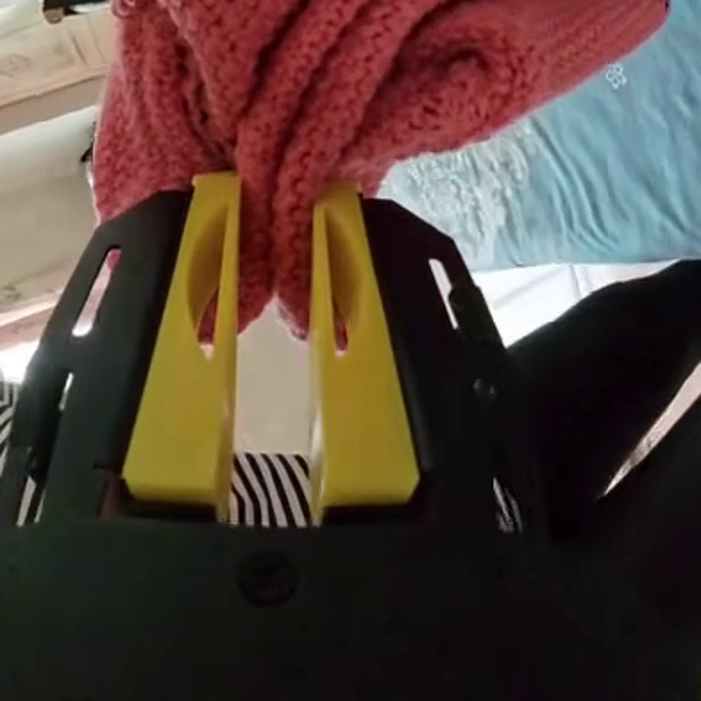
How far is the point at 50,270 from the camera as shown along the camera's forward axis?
10.435 ft

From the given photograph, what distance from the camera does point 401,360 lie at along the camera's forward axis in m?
0.082

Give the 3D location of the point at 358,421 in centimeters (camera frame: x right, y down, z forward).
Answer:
(0.1, 1.1, 7.6)

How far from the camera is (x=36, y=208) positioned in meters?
3.058

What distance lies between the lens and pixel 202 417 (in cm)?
7.2

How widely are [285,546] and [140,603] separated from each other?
17 millimetres

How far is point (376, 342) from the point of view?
0.083 meters

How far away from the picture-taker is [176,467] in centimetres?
6.7

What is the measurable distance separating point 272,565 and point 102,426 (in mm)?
32

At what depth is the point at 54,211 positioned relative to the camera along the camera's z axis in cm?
309.7

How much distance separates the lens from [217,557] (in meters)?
0.054

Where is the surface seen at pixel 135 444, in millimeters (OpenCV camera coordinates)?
(-30, 15, 68)

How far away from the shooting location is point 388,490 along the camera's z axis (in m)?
0.071

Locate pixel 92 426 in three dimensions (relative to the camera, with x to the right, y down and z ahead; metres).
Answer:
(-0.036, 0.013, 0.067)
